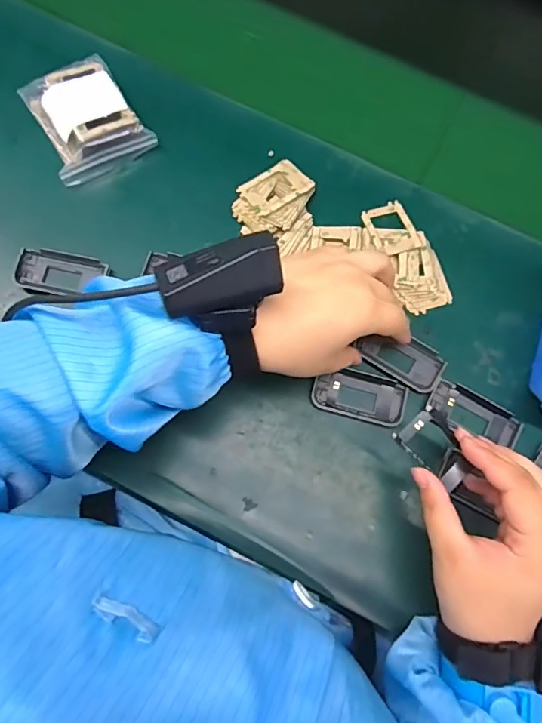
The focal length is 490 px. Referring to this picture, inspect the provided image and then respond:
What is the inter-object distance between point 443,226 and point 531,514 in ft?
0.864

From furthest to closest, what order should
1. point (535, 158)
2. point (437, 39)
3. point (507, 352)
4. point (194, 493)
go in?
point (437, 39) → point (535, 158) → point (507, 352) → point (194, 493)

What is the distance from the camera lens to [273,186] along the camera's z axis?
0.443 metres

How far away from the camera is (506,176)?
508mm

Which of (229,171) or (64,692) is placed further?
(229,171)

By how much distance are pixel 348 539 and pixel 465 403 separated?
5.79 inches

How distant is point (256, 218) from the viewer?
432mm

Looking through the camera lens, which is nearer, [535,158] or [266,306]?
[266,306]

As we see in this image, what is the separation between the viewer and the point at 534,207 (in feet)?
1.682

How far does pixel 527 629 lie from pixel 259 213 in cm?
36.4

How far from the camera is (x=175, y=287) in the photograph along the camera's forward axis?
0.873 ft

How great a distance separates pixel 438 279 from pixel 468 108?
198 mm

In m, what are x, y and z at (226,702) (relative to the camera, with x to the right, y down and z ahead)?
(-0.021, 0.157, 0.225)

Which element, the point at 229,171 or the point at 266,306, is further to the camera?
the point at 229,171

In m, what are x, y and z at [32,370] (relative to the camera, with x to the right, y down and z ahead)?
(-0.141, 0.005, 0.290)

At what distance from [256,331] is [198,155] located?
237 millimetres

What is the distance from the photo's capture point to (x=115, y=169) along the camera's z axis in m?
0.446

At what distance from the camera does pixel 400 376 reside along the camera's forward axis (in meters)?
0.409

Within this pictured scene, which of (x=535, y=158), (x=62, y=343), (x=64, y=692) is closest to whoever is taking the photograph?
(x=64, y=692)

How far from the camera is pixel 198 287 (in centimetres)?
26.6

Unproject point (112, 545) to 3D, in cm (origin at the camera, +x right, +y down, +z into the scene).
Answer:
(-8.2, 9.5, 25.2)

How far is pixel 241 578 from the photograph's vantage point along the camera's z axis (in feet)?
0.944

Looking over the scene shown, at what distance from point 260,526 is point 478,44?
702 mm
